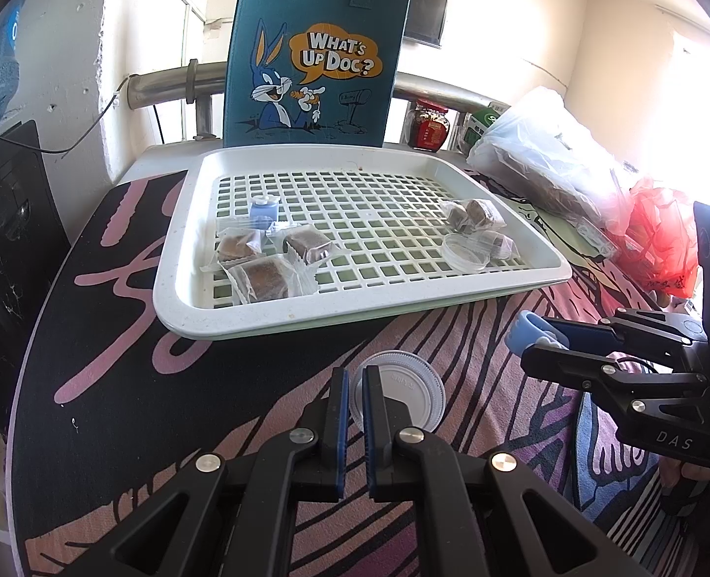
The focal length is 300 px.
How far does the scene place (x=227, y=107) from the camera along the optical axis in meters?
0.344

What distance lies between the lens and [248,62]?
12.33 inches

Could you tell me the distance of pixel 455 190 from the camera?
1.150 ft

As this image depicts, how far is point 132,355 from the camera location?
0.440ft

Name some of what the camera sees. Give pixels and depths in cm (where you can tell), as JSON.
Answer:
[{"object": "red-labelled jar", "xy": [428, 128], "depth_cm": 51.3}, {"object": "small blue clip", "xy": [263, 211], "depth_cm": 19.9}, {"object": "shallow clear dish", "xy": [465, 253]}, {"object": "metal pipe", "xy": [164, 86], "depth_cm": 33.5}, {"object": "translucent round lid", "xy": [410, 391], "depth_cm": 12.7}, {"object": "white tray", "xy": [178, 307], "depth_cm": 12.4}]

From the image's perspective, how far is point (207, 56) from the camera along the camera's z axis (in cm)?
97.5

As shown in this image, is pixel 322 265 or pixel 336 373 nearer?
pixel 336 373

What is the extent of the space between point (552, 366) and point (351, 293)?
11.1cm

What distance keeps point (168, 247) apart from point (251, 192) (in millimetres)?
133

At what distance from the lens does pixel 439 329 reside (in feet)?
0.631

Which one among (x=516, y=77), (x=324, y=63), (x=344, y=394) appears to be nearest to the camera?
(x=344, y=394)

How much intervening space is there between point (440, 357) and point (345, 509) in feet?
0.343

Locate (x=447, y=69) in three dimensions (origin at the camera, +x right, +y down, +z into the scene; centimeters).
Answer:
(55.5, -131.6, 140.5)

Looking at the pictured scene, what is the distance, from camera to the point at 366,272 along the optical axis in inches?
8.02

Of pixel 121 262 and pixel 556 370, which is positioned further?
pixel 121 262

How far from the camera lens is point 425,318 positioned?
0.649 ft

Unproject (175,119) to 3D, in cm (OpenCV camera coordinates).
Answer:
(-50.0, -47.8, 64.3)

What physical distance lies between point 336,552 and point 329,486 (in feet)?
0.201
